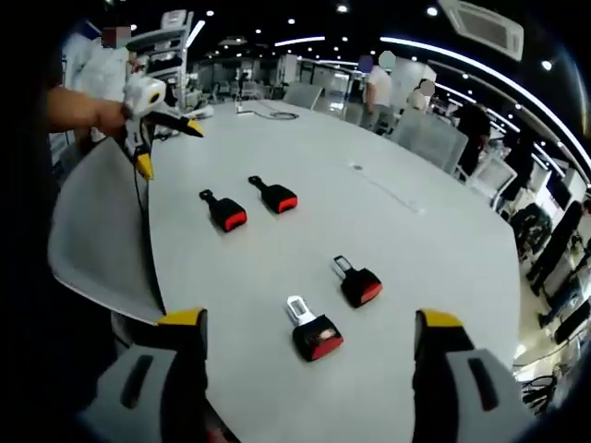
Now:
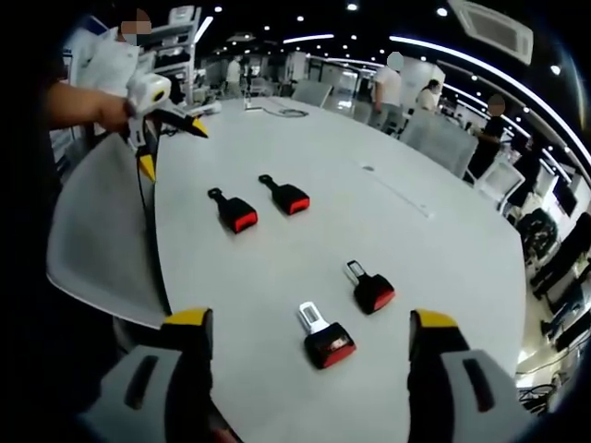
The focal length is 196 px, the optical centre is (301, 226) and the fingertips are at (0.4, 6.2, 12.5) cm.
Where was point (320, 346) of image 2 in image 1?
[308, 338]
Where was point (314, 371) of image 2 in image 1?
[303, 364]
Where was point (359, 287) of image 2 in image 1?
[346, 281]
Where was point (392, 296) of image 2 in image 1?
[380, 290]
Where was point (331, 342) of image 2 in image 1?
[319, 334]
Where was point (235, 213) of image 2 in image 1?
[226, 213]
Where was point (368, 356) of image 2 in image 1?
[357, 349]
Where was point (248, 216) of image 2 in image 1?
[238, 215]
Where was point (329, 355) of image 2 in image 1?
[317, 347]
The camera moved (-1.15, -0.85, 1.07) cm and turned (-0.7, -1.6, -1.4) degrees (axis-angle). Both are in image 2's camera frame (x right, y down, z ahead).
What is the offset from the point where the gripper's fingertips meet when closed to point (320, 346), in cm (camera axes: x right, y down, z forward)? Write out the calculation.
In image 1: (308, 338)
Lens distortion: too large to triangulate
Depth by eye ≈ 18.7 cm
Right of the camera ≈ 2.2 cm
Down from the camera ≈ 13.3 cm
From the fingertips = (right, down, depth) - fingertips = (2.2, 13.3, 18.7) - (0.4, 6.2, 12.5) = (1.8, 7.1, 6.2) cm
If I closed now, would that point be between the fingertips? no
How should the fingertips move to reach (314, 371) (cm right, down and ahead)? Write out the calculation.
In image 1: (303, 364)
Lens distortion: too large to triangulate
Depth by eye ≈ 18.6 cm
Right of the camera ≈ 1.6 cm
Down from the camera ≈ 17.4 cm
From the fingertips = (right, down, depth) - fingertips = (1.6, 17.4, 18.6) - (0.4, 6.2, 12.5) = (1.2, 11.2, 6.1) cm
If I closed now, would that point be between the fingertips? no
